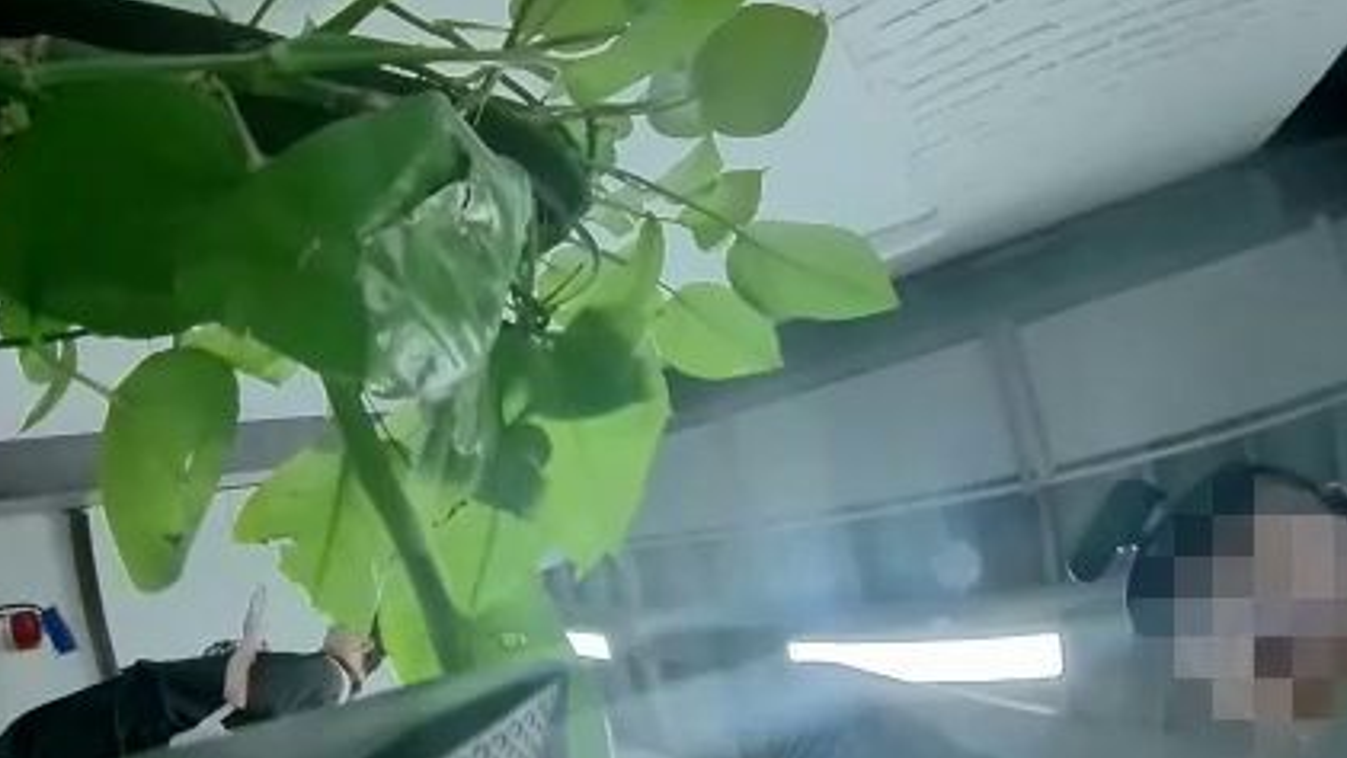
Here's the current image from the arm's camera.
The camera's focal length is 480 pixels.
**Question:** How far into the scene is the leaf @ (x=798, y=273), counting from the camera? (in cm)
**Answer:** 42.8 centimetres

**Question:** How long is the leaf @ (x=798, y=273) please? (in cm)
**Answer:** 14.6 centimetres

